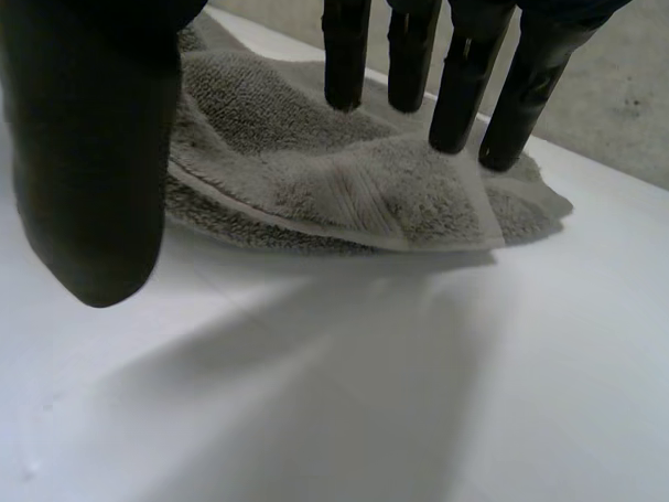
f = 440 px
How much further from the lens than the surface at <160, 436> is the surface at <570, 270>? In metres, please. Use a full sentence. The surface at <570, 270> is farther from the camera than the surface at <160, 436> by 0.138 meters.
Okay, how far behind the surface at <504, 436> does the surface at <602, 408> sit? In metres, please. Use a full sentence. From the camera, the surface at <602, 408> is more distant than the surface at <504, 436> by 0.023 meters.
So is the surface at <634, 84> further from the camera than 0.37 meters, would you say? yes
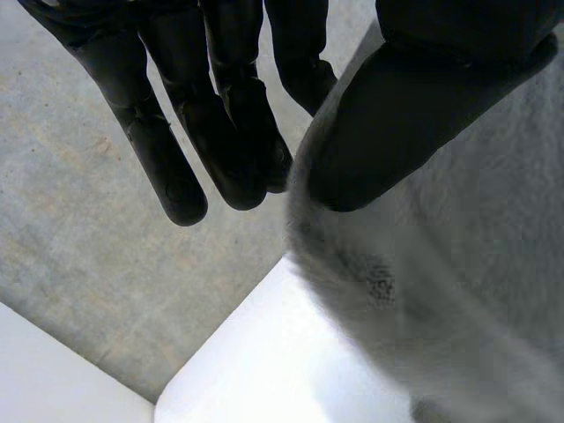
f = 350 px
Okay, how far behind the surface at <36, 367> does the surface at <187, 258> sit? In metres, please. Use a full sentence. From the camera, the surface at <187, 258> is more distant than the surface at <36, 367> by 0.147 meters.
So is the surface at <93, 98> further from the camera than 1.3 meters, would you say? no
